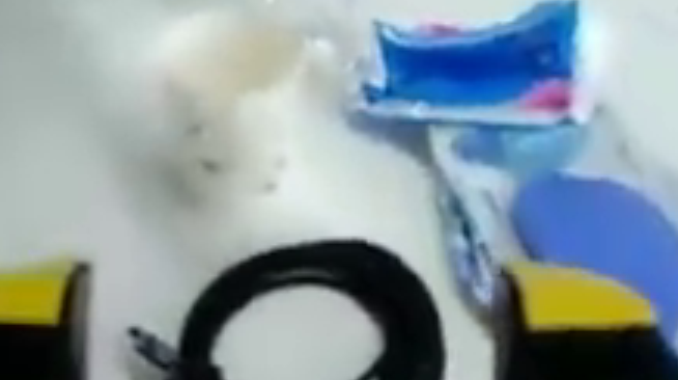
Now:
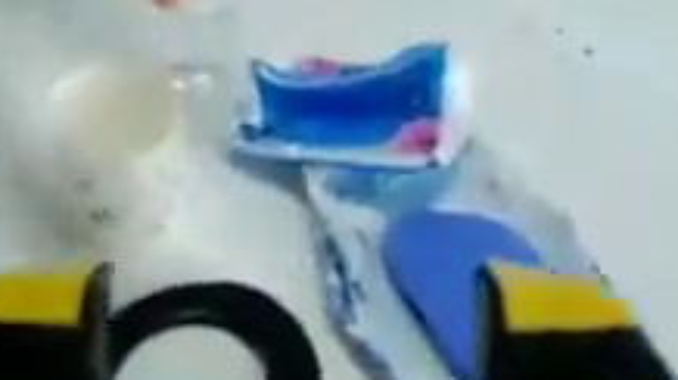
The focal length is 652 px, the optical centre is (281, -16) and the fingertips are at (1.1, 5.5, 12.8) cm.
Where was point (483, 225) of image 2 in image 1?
[614, 191]
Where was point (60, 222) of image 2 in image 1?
[170, 179]
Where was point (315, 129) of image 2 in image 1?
[441, 88]
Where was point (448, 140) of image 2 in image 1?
[581, 99]
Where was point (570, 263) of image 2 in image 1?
out of view
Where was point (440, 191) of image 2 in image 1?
[569, 155]
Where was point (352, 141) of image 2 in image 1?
[480, 100]
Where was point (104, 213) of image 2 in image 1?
[218, 161]
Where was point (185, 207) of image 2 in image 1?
[300, 165]
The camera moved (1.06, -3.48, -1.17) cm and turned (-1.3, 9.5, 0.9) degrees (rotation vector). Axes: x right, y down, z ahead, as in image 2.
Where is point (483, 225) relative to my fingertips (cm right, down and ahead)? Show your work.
Same point in image 1: (614, 191)
Lens distortion: significant, but it mostly cancels in the depth
Corrected for the turn = (614, 191) rotated by (1.3, -9.5, -0.9) degrees = (488, 158)
Parallax in y = 158 - 225 = -67 px
Pixels from centre = 158 - (-16) = 174 px
Depth = (focal length * move down - pixels from centre * move ahead) / parallax = (652 * (-3.48) - 174 * (-1.17)) / (-67) = (-2268.96 - (-203.58)) / (-67) = -2065.38 / (-67) = 30.8 cm
Right of the camera ~ 10.4 cm
Down from the camera ~ 12.5 cm
Offset = (right, down, depth) - fingertips = (10.4, 12.5, 30.8) - (1.1, 5.5, 12.8) = (9.3, 7.0, 18.0) cm
Between the fingers? no
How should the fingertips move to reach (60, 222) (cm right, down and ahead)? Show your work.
Same point in image 1: (170, 179)
Lens distortion: too large to triangulate
Depth ~ 32.2 cm
Right of the camera ~ -12.0 cm
Down from the camera ~ 12.9 cm
Offset = (right, down, depth) - fingertips = (-12.0, 12.9, 32.2) - (1.1, 5.5, 12.8) = (-13.1, 7.4, 19.4) cm
Between the fingers? no
